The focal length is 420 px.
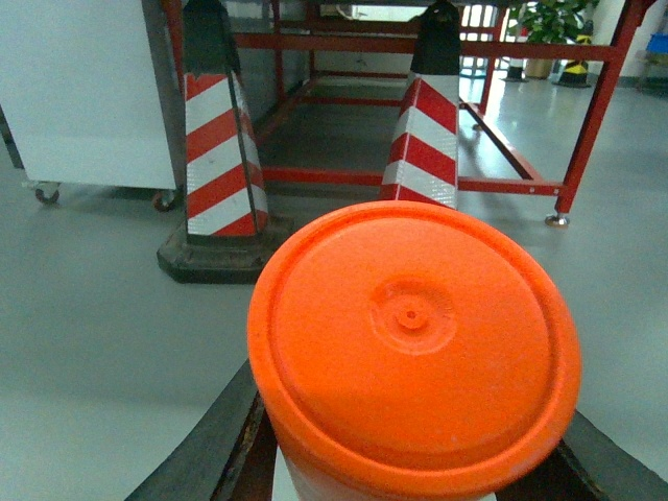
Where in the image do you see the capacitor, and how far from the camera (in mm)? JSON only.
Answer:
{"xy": [412, 344], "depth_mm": 64}

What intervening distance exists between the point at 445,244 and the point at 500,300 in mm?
12

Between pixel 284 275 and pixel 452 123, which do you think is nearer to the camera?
pixel 284 275

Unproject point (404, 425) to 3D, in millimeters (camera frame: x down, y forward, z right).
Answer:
(24, 61, 9)

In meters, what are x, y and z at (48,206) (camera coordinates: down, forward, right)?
(-0.192, 1.500, -1.052)

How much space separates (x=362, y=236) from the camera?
6.7 cm

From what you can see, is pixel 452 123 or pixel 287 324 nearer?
pixel 287 324

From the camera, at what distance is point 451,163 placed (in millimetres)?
1066

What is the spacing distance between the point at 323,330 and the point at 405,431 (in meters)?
0.019

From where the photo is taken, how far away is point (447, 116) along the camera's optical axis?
1.017 metres

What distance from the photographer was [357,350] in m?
0.063

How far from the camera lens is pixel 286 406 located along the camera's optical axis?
0.200 ft

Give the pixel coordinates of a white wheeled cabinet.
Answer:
(84,94)

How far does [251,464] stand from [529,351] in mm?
48

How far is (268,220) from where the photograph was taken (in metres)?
1.274

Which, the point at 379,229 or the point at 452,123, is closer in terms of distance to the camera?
the point at 379,229

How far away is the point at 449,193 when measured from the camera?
43.32 inches

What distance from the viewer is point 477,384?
6.1cm
